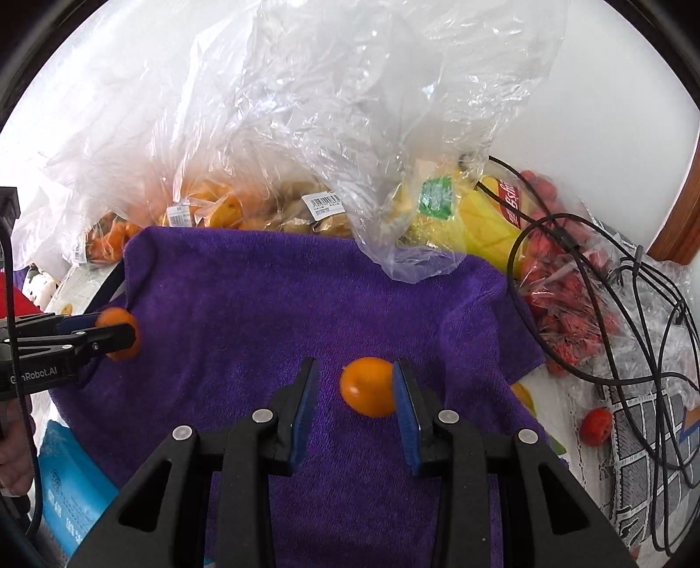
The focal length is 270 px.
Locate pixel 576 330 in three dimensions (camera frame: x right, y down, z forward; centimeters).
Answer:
(14.8, 2.2, 13.4)

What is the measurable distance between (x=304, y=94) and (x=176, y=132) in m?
0.122

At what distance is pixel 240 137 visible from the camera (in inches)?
5.66

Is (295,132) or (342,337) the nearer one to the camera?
(295,132)

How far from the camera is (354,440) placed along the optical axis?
5.21 inches

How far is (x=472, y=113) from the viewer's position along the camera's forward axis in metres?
0.102

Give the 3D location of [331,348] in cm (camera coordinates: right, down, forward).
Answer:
(-1.5, 3.2, 17.0)

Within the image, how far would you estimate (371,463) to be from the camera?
123 millimetres

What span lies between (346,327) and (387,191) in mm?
109

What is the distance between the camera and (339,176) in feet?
0.351

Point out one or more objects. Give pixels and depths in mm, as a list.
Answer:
- towel [306,297]: 195 mm
- yellow packet [477,219]: 183 mm
- smaller orange [368,387]: 122 mm

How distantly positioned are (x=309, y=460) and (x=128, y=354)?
6.11 inches

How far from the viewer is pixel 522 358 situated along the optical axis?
13.7 centimetres

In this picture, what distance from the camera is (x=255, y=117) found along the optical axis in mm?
124

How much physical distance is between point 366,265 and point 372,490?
142 mm

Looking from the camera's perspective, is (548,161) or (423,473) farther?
(548,161)

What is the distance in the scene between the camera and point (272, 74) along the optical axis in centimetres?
9.2

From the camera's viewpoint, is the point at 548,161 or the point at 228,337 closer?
the point at 228,337
